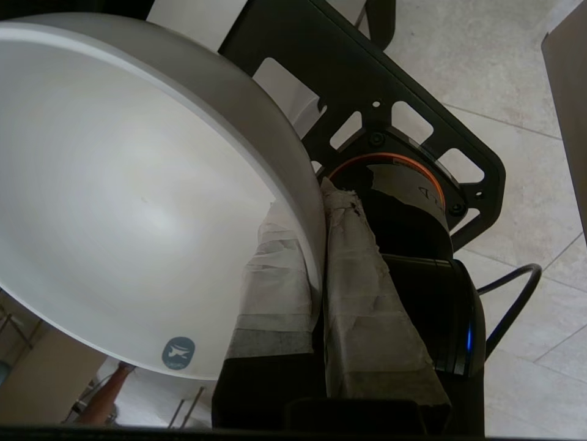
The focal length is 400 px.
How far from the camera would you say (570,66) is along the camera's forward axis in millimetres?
480

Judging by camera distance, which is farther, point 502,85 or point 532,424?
point 532,424

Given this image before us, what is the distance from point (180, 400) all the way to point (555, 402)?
7.541 ft

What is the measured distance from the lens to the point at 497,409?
4.420 feet

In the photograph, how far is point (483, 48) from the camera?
0.66m

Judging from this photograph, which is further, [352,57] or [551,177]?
[551,177]

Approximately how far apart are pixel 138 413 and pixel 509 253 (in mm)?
3234

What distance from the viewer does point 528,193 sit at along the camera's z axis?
0.80 m

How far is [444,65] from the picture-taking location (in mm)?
694

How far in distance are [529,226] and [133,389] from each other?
2.94 metres

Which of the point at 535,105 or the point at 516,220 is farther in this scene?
the point at 516,220

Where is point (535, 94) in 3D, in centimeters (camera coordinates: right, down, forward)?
(40.9, -21.4, 67.4)

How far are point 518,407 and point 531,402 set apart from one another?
59 millimetres

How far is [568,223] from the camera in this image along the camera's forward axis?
811mm

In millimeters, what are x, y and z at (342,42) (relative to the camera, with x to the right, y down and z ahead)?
(31, -110, 245)

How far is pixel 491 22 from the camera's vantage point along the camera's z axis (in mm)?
628

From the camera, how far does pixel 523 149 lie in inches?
29.27
